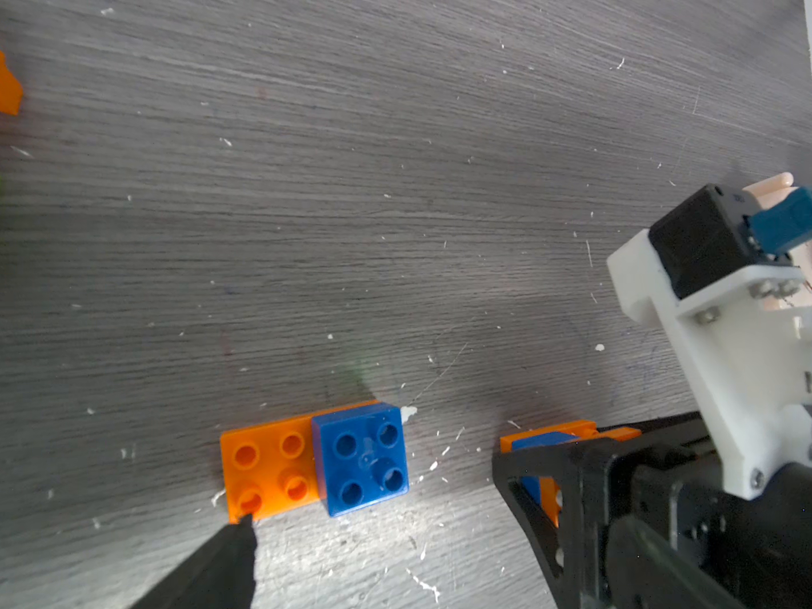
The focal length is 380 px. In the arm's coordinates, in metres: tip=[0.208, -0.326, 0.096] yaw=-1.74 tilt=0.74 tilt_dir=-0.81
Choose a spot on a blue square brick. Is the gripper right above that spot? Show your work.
Blue square brick: pixel (363, 460)
Spot straight below the gripper: (359, 494)
Gap right in the image: about 0.001 m
Gap up in the image: about 0.011 m
Image right, in the arm's axes = (cos(yaw), sin(yaw)) = (cos(-1.74), sin(-1.74)) = (-0.168, -0.986)
Image up, in the arm's axes = (-sin(yaw), cos(yaw)) = (0.986, -0.168)
Move = gap right * image right + gap up * image up = 0.001 * (-0.168, -0.986) + 0.011 * (0.986, -0.168) = (0.011, -0.003) m
Target = tip + move = (0.208, -0.326) + (0.011, -0.003) = (0.219, -0.329) m
Length of the move = sqrt(0.011^2 + (-0.003)^2) = 0.011 m
Lined up (within 0.02 m)? 0.011 < 0.02, so yes
